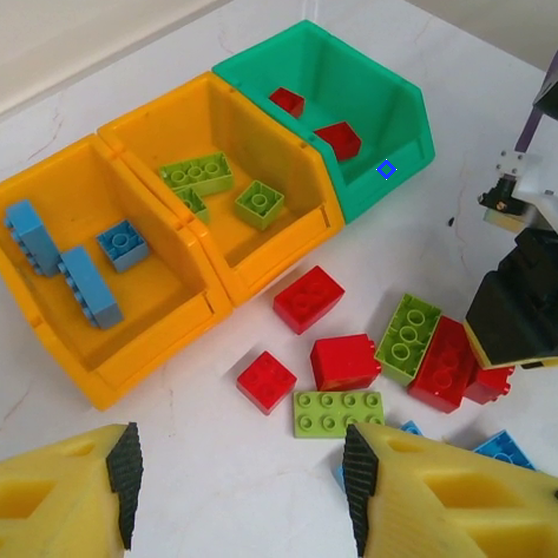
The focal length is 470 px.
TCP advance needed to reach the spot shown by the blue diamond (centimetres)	33.3
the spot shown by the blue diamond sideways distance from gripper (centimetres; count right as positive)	12.9
